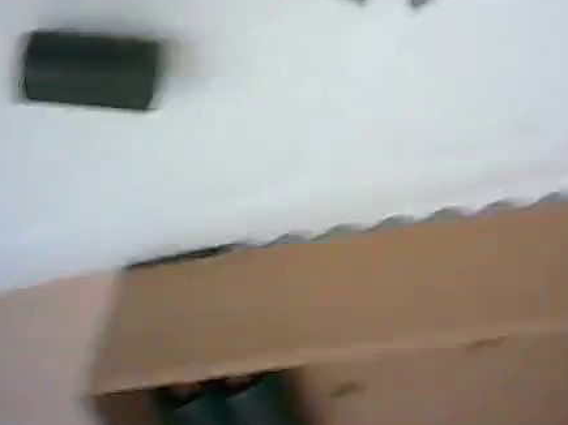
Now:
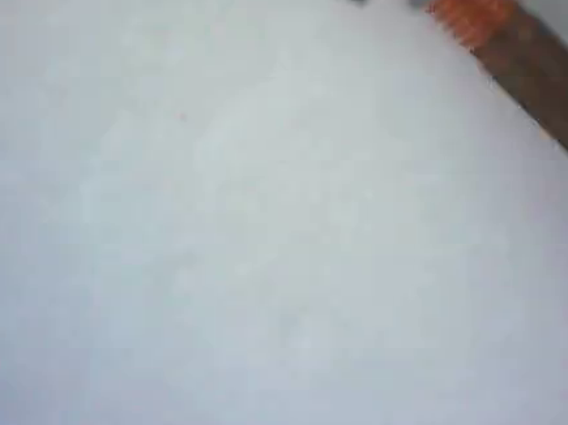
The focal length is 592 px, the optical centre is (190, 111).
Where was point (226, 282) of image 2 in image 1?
out of view
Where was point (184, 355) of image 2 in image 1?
out of view
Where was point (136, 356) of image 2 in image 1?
out of view
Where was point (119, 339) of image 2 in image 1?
out of view
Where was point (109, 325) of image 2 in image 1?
out of view
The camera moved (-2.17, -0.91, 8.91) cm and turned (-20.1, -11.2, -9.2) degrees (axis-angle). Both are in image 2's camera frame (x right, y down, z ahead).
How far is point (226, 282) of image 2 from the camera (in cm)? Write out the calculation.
Match in image 1: out of view, so can't triangulate
Estimated depth ≈ 16.2 cm
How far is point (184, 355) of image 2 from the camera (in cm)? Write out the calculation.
Match in image 1: out of view, so can't triangulate
Estimated depth ≈ 15.6 cm
